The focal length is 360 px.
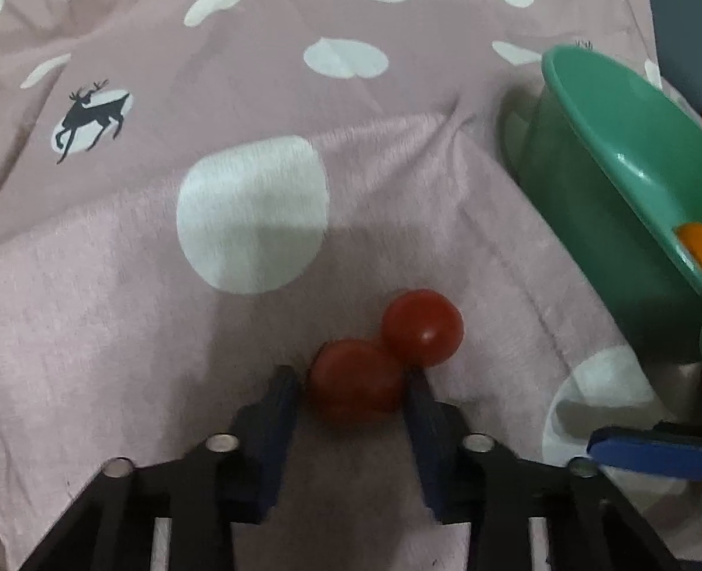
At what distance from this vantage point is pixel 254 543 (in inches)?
3.80

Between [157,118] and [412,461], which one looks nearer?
[412,461]

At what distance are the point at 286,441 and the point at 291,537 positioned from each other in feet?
0.144

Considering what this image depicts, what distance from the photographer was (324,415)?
10.8 cm

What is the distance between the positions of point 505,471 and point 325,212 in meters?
0.125

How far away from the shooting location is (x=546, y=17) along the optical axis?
13.67 inches

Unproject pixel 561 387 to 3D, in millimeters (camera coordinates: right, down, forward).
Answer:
(81, 40, 118)

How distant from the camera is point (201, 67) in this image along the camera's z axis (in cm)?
21.9

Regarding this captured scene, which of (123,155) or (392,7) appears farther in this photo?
(392,7)

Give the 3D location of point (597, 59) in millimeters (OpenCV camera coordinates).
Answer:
(164, -149, 161)

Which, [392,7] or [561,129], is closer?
[561,129]

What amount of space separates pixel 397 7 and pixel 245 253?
0.349 m

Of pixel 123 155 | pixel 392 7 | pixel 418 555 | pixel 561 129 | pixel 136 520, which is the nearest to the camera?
pixel 136 520

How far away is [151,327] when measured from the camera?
0.128m

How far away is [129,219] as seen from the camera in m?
0.123

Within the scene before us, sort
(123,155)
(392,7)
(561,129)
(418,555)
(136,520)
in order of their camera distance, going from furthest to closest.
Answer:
(392,7), (123,155), (561,129), (418,555), (136,520)

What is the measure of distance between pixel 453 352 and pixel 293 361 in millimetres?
59

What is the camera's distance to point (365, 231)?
158 mm

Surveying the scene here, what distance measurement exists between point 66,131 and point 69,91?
73mm

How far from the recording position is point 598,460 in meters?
0.088

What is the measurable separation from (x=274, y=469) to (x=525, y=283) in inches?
4.48

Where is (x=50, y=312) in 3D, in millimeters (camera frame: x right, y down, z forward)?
(-126, 12, 112)

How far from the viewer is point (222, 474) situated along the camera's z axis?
0.069 meters
